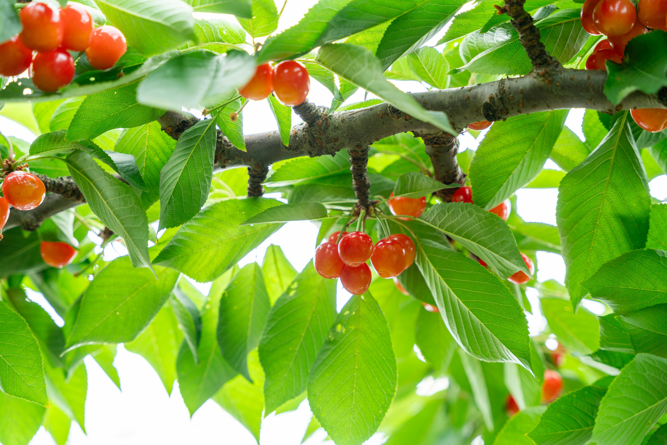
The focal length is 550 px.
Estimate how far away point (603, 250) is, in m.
0.33
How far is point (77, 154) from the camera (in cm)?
30.7
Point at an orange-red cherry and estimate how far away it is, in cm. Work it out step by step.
Pixel: (291, 82)
Edge pixels: (287, 60), (294, 105)
Span in pixels = √((294 - 287)² + (105 - 60)²) = 46 px
Physical span ≈ 2.1 cm
Distance = focal length × physical span / span in pixels = 550 × 2.1 / 46 = 25.1 cm
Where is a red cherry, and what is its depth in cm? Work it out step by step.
Pixel: (76, 27)
Edge pixels: (75, 3), (77, 50)
Span in pixels = √((77 - 75)² + (50 - 3)²) = 47 px
Physical span ≈ 2.0 cm
Distance = focal length × physical span / span in pixels = 550 × 2.0 / 47 = 23.4 cm
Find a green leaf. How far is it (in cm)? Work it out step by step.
Pixel: (602, 208)
Edge pixels: (573, 305), (628, 113)
Span in pixels = √((628 - 573)² + (305 - 113)²) = 200 px
Physical span ≈ 12.2 cm
Distance = focal length × physical span / span in pixels = 550 × 12.2 / 200 = 33.5 cm
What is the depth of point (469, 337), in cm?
32.8
